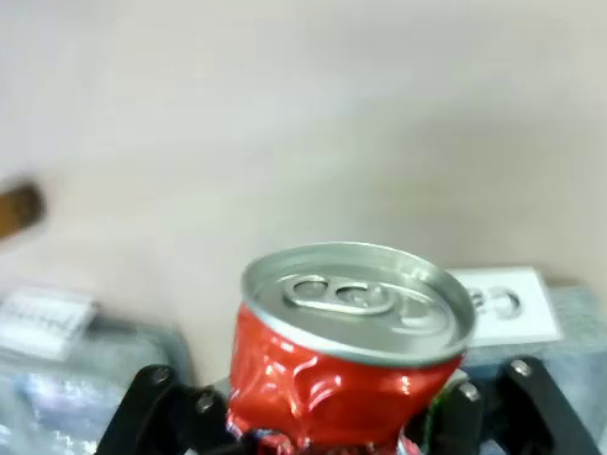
<question>How much distance separates the camera from point (326, 322), in mm? A rough figure will do. Digits only.</question>
<answer>100</answer>
<question>How much distance separates the camera from the red can at pixel (343, 350), in mm? A rough figure will do. Digits only.</question>
<answer>91</answer>
<question>How much distance separates the camera from point (460, 433), in mm? A rough figure will do. Digits only.</question>
<answer>83</answer>
<question>How much distance separates the camera from point (539, 186), in mm? A rough figure will do. Digits only.</question>
<answer>295</answer>
<question>How much distance separates the camera from point (110, 266), in mm? A rough figure will do. Digits only.</question>
<answer>384</answer>
<question>How much distance separates the camera from point (458, 245), in mm? A rough figure will do. Digits only.</question>
<answer>320</answer>
